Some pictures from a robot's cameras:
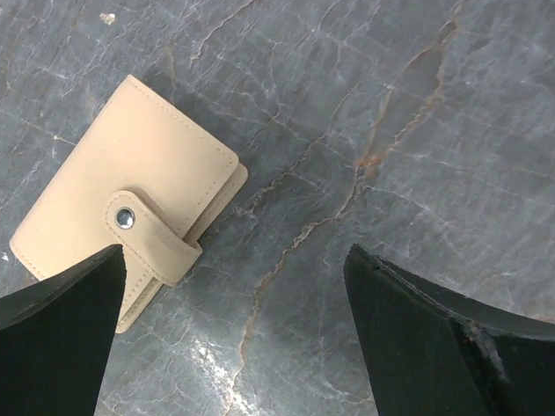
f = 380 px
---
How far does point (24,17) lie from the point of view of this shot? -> 20.5 centimeters.
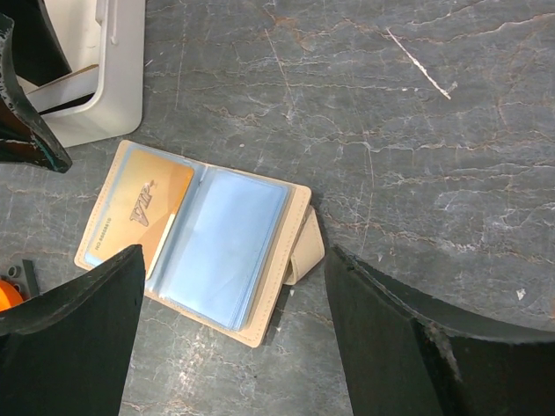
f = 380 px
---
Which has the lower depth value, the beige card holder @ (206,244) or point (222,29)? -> The beige card holder @ (206,244).
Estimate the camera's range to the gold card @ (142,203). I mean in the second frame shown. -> 26.7 centimeters.
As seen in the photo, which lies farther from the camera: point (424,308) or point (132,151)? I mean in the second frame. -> Point (132,151).
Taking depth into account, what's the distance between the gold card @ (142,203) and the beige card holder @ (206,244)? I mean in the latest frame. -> 6.0 centimeters.
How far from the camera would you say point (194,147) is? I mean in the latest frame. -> 28.3 centimeters.
